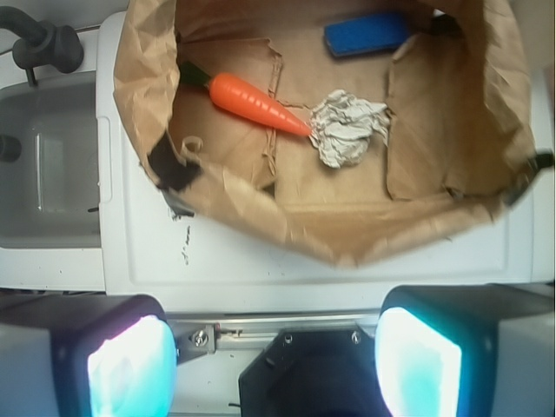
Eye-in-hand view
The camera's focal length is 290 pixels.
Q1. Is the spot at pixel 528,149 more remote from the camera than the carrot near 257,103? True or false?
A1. False

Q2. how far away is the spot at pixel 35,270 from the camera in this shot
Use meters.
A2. 0.305m or so.

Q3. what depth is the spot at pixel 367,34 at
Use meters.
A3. I'd estimate 0.240m.

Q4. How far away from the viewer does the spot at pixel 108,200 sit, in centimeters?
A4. Roughly 27.4cm.

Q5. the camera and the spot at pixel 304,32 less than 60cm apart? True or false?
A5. True

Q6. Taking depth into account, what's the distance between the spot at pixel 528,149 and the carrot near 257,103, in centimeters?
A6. They're about 18.9cm apart.

